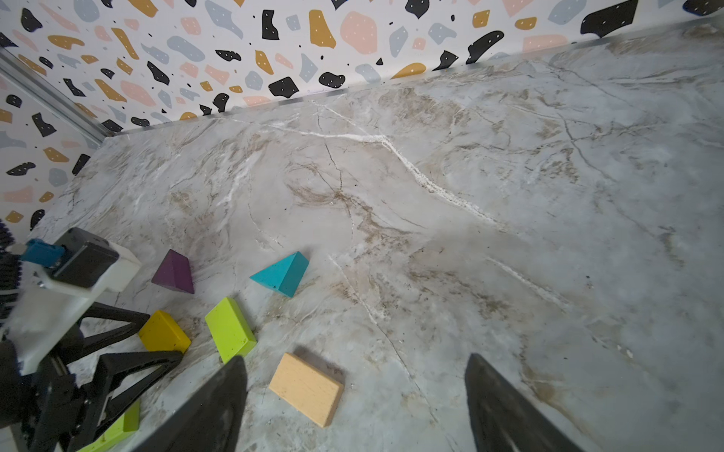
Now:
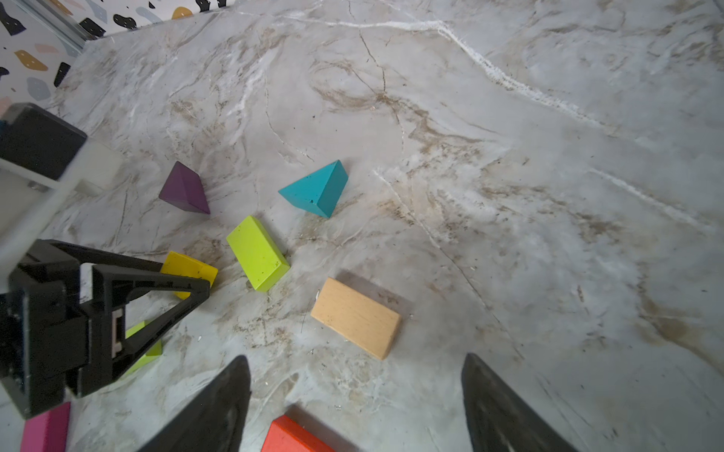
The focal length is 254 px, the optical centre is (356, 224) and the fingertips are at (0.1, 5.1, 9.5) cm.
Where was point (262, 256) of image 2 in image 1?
[233, 334]
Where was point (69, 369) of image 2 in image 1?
[62, 434]
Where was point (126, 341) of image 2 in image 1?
[109, 409]
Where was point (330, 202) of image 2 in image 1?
[290, 285]
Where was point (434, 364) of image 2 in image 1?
[369, 429]
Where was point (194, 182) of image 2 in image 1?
[182, 268]
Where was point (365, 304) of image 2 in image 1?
[313, 376]
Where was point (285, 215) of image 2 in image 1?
[256, 294]
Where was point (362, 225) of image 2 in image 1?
[317, 304]
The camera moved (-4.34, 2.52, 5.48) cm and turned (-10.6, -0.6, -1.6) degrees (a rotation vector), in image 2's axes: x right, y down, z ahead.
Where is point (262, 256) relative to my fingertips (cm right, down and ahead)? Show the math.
Same point in image 1: (233, 334)
Lens distortion: small, but non-square pixels can throw off triangulation
Depth ≈ 21.0 cm
Right of the camera = (x - centre x) * depth / focal length = (262 - 356) * 21.0 / 254 = -7.8 cm
Down from the camera = (y - centre y) * depth / focal length = (256 - 224) * 21.0 / 254 = 2.6 cm
From the fingertips = (right, down, depth) - fingertips = (-7.8, 2.6, 21.0) - (0.1, 5.1, 9.5) = (-7.9, -2.5, 11.5) cm
Between the fingers? no
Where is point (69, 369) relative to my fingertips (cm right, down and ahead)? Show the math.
Same point in image 1: (62, 434)
Lens distortion: small, but non-square pixels can throw off triangulation
Depth ≈ 13.5 cm
Right of the camera ≈ -15.4 cm
Down from the camera ≈ 7.2 cm
From the fingertips = (right, down, depth) - fingertips = (-15.4, 7.2, 13.5) - (0.1, 5.1, 9.5) = (-15.5, 2.1, 4.0) cm
Between the fingers? no
